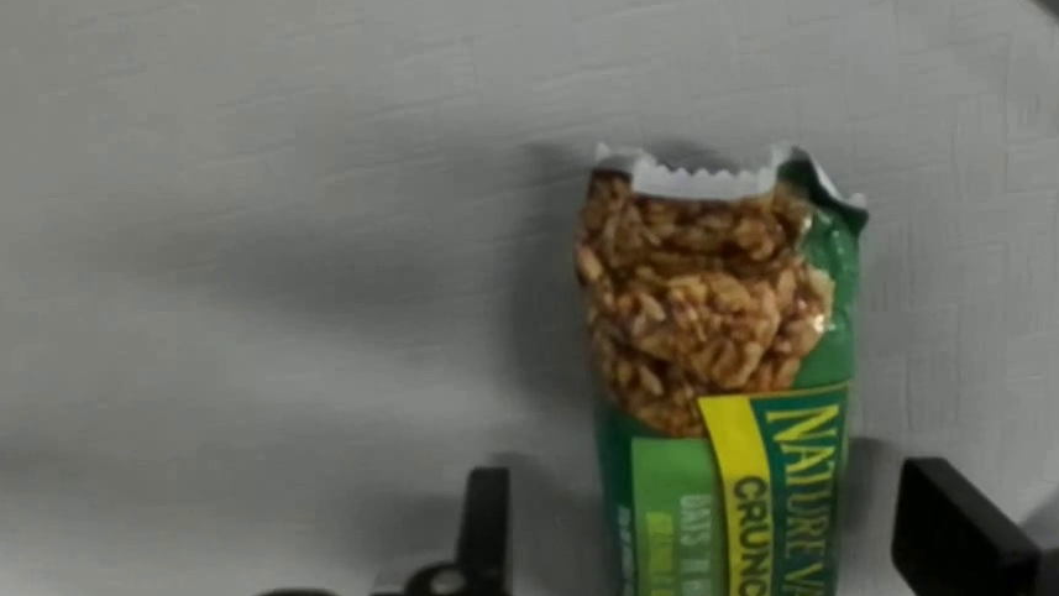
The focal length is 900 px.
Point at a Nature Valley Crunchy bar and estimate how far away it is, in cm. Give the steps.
Position in the image: (716, 251)
Opposite edges: (600, 415), (845, 436)
Size in pixels = √((845 - 600)² + (436 - 415)²) = 246 px
Real size ≈ 4.0 cm
Distance = focal length · real size / size in pixels = 900 · 4.0 / 246 = 14.6 cm
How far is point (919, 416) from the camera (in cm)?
16.9
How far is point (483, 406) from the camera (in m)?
0.172
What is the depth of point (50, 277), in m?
0.166
